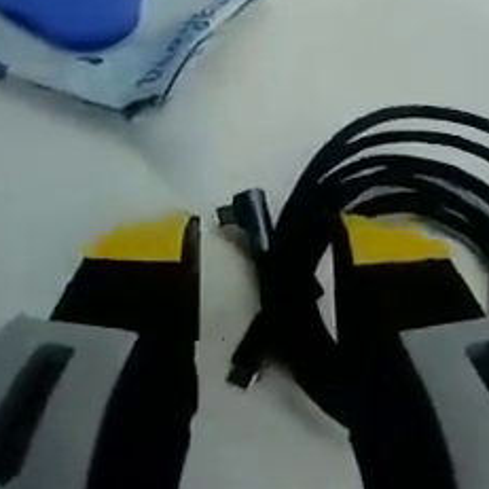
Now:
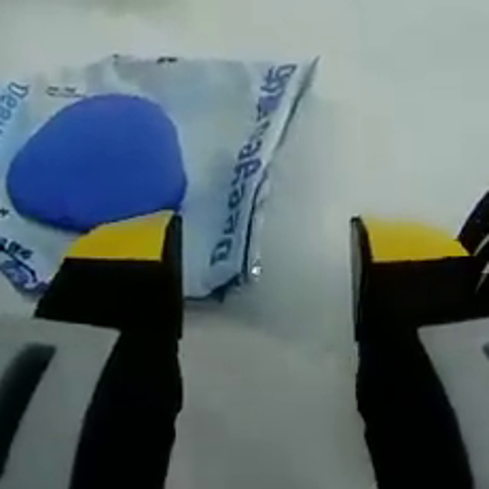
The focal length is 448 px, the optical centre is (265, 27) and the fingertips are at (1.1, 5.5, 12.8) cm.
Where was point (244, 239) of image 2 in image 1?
[173, 73]
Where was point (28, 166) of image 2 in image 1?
out of view
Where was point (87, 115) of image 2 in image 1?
out of view
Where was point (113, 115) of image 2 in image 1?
out of view
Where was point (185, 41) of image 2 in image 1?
out of view
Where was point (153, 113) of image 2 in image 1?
out of view
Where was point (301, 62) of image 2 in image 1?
out of view
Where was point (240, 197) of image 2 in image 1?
[181, 44]
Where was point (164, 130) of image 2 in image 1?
out of view
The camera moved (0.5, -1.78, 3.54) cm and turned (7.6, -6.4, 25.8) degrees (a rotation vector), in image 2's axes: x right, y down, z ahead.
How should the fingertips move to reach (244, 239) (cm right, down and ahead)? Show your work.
In image 1: (173, 73)
Lens distortion: too large to triangulate
Estimated depth: about 12.5 cm
Right of the camera: about -0.7 cm
Down from the camera: about 6.4 cm
Offset = (right, down, depth) - fingertips = (-0.7, 6.4, 12.5) - (1.1, 5.5, 12.8) = (-1.8, 0.9, -0.3) cm
Is that point where the fingertips would close? yes
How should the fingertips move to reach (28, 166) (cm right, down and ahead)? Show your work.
In image 1: out of view, so can't triangulate
Estimated depth: about 20.2 cm
Right of the camera: about -12.4 cm
Down from the camera: about 7.2 cm
Offset = (right, down, depth) - fingertips = (-12.4, 7.2, 20.2) - (1.1, 5.5, 12.8) = (-13.5, 1.7, 7.4) cm
Is that point where the fingertips would close? no
